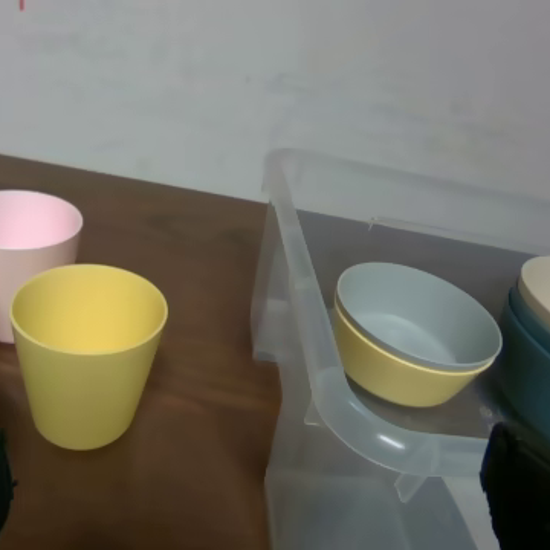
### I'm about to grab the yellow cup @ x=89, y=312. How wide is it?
Measured across, the yellow cup @ x=89, y=312 comes to 7.0 cm.

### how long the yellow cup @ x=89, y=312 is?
The estimate for the length of the yellow cup @ x=89, y=312 is 10.0 cm.

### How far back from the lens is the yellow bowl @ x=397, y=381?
From where the picture was taken, the yellow bowl @ x=397, y=381 is about 32.5 cm away.

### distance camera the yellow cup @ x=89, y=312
The z-distance from the camera to the yellow cup @ x=89, y=312 is 29.2 cm.

